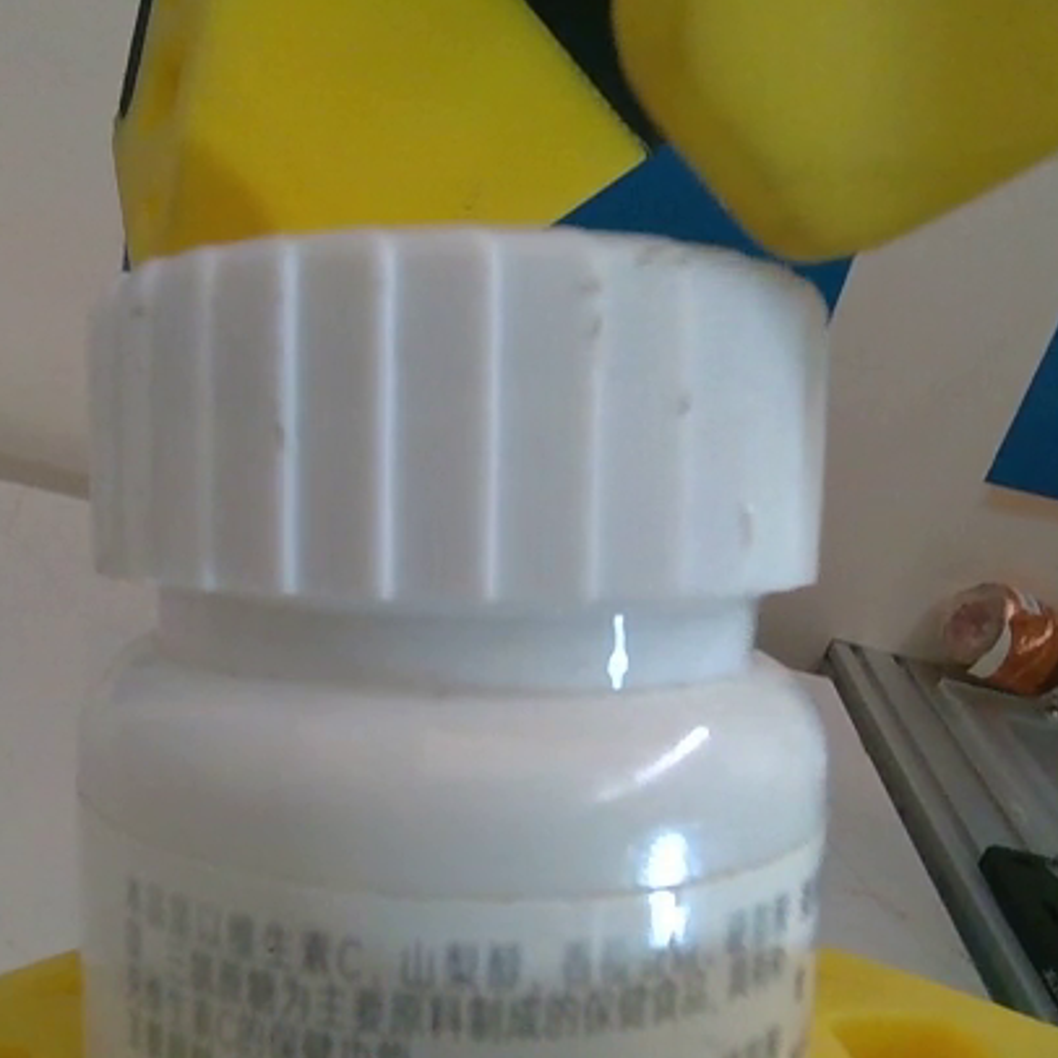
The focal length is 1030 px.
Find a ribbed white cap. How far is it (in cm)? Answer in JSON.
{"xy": [423, 418], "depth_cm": 4.4}
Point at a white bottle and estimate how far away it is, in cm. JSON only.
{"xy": [452, 777], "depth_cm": 4.7}
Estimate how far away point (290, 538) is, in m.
0.047
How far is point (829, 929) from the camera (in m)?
0.411
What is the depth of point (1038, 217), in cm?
55.5
